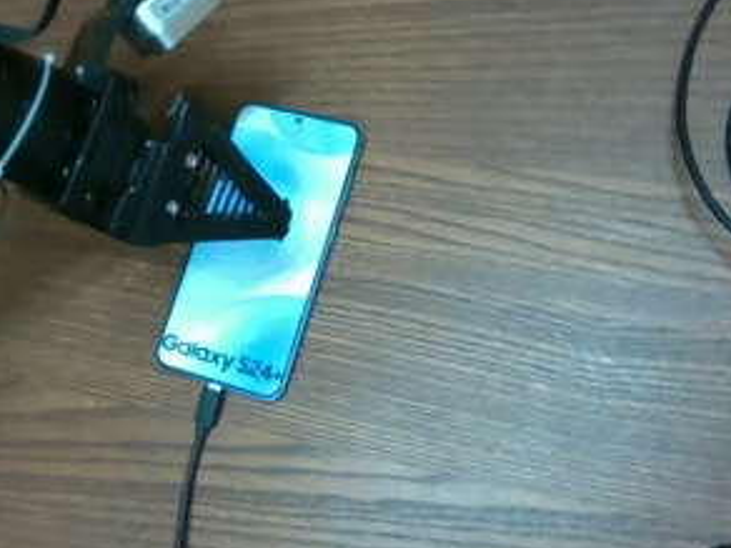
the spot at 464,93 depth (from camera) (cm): 45.4
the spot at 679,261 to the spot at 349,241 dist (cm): 16.7
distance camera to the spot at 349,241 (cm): 44.5
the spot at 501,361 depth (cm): 41.4
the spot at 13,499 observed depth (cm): 44.2
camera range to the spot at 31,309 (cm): 47.0
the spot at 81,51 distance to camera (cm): 36.8
